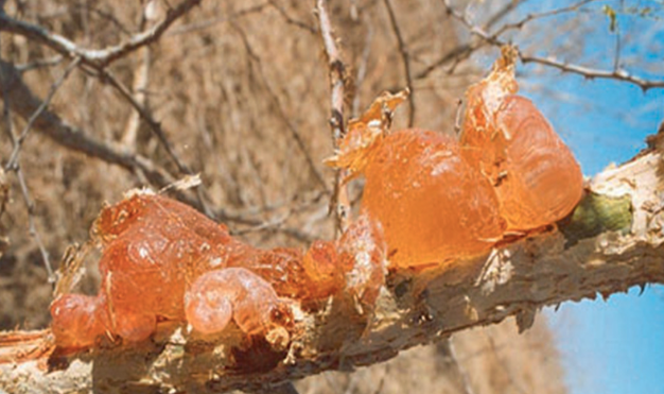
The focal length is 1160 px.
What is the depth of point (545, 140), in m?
0.289
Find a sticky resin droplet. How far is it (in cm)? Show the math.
Position in the image: (518, 151)
Edge pixels: (484, 79), (552, 221)
Apparent span = √((552 − 484)² + (221 − 79)²) = 157 px
Physical span ≈ 4.0 cm
Distance = focal length × physical span / apparent span = 1160 × 4.0 / 157 = 29.6 cm
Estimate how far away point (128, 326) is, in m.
0.315
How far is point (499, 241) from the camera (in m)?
0.304
